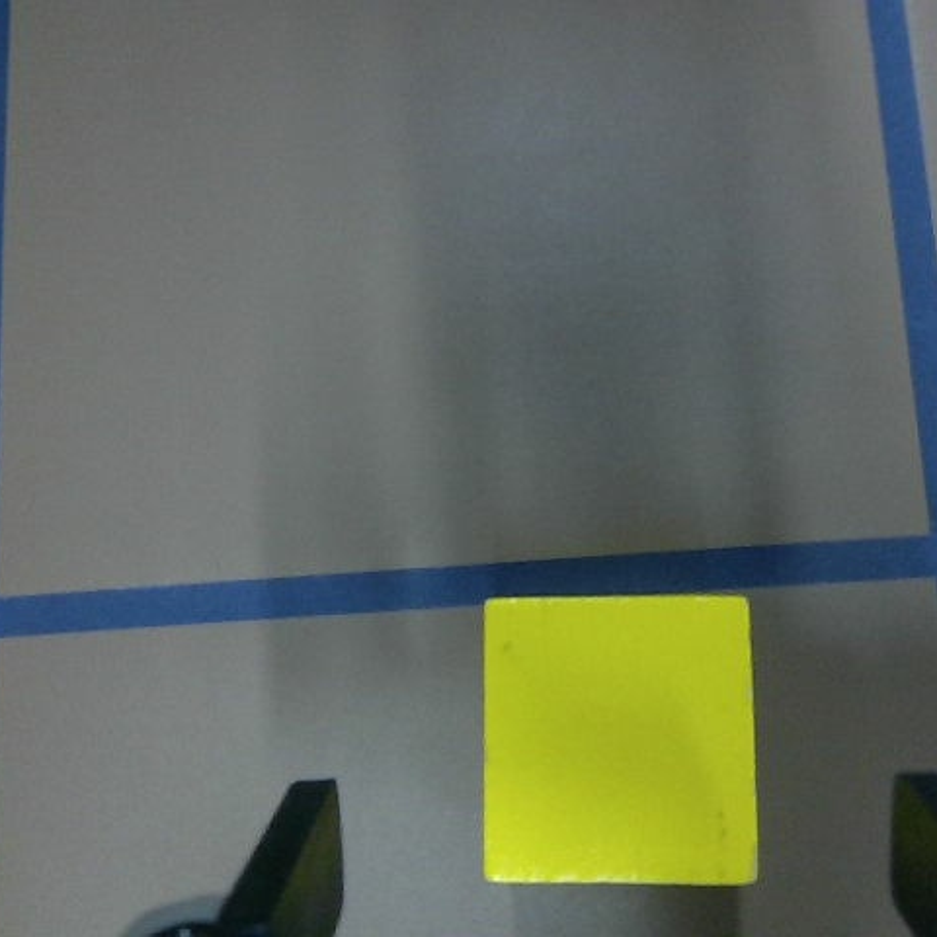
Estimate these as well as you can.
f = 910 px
(1) Work out how far the gripper fingertips are from the small bright yellow cube block near 617,738. Answer in meters. Roughly is fine.
Solution: approx. 0.01 m
